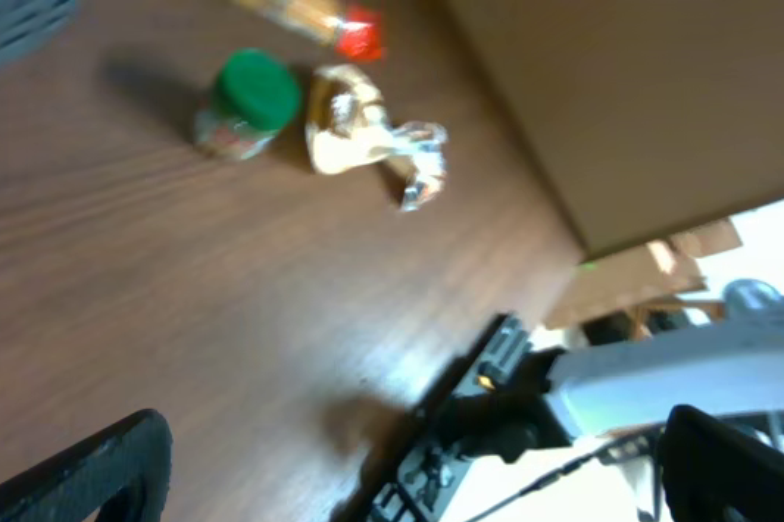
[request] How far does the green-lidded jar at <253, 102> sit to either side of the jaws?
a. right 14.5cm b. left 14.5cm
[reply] b. left 14.5cm
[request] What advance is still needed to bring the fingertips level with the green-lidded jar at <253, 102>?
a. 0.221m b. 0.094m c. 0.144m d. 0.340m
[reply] d. 0.340m
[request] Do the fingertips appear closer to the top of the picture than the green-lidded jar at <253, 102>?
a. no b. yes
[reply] a. no
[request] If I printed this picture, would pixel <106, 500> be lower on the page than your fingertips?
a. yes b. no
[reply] a. yes
